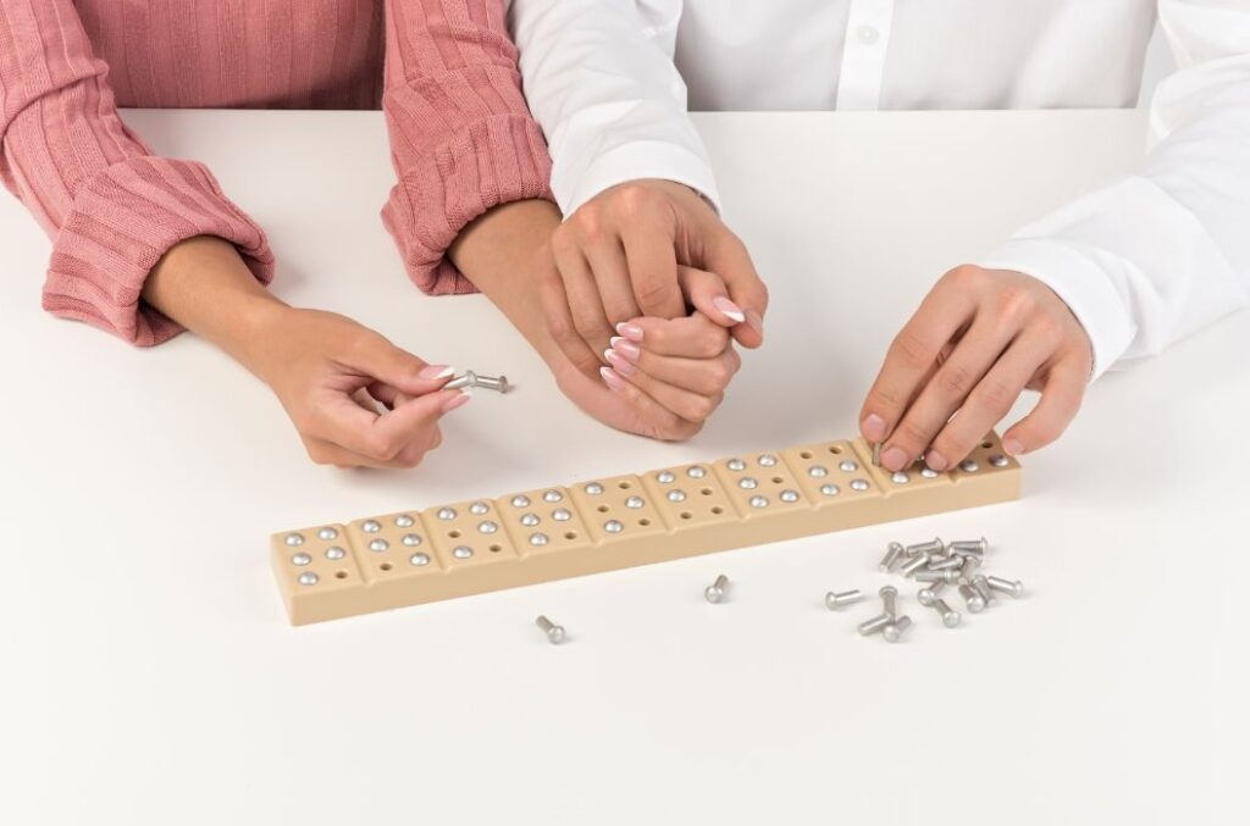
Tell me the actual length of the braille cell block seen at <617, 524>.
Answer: about 34.4 centimeters
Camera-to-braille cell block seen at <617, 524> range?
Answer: about 116.0 centimeters
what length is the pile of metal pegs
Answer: about 8.8 centimeters
